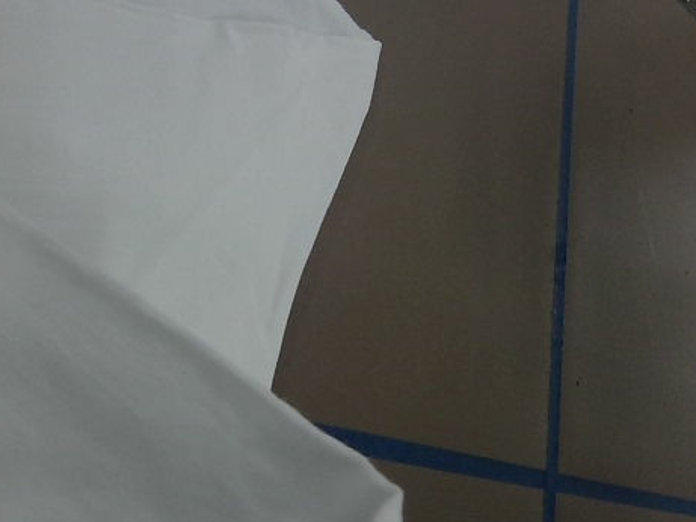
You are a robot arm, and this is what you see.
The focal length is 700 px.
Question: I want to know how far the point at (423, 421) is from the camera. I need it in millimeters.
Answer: Roughly 333 millimeters from the viewpoint.

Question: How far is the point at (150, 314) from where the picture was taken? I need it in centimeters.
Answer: That's 23.7 centimeters.

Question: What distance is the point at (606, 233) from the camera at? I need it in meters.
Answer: That's 0.464 meters.

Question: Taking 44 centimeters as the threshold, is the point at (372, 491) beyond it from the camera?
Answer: No

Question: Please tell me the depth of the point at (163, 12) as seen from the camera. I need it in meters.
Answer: 0.274 meters from the camera.

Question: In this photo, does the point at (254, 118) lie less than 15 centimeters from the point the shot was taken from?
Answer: No

